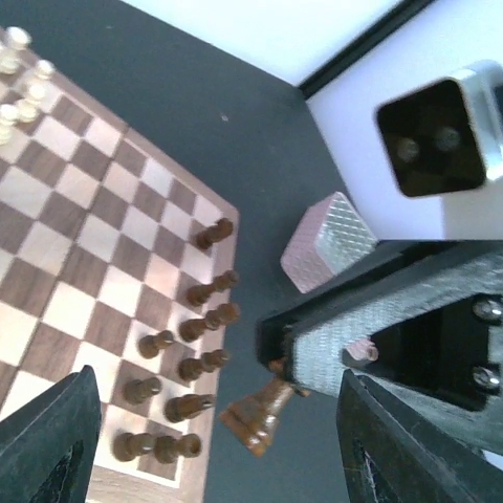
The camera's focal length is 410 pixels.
<question>Find the gripper displacement, left-right and up-down in the camera view, that aligns it with the round-topped dark brown chessman at (130, 445). In cm, please. Tell me briefly.</question>
<answer>5.2 cm left and 12.8 cm down should do it.</answer>
<question>From fingertips to the board at (70, 262), what's the distance (cm)? Tell me briefly.</question>
<answer>The board at (70, 262) is 20.6 cm away.</answer>
<question>How much reach is still needed along the approach axis to get level with the round-topped dark brown chessman at (130, 445) (cm)? Tell me briefly.</question>
<answer>9.0 cm in the pointing direction.</answer>
